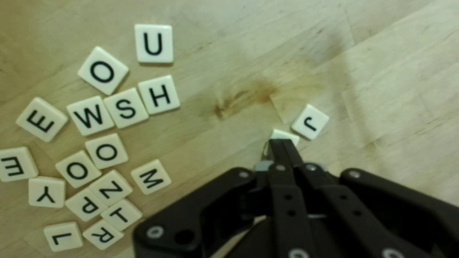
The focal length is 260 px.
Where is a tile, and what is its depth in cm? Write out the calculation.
Position in the image: (102, 71)
Edge pixels: (92, 85), (113, 57)
Apparent span = √((113 − 92)² + (85 − 57)²) = 35 px
Physical span ≈ 1.9 cm
Depth = focal length × physical span / apparent span = 260 × 1.9 / 35 = 14.1 cm
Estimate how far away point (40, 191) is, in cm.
15.5
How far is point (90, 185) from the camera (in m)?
0.161
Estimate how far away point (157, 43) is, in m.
0.137
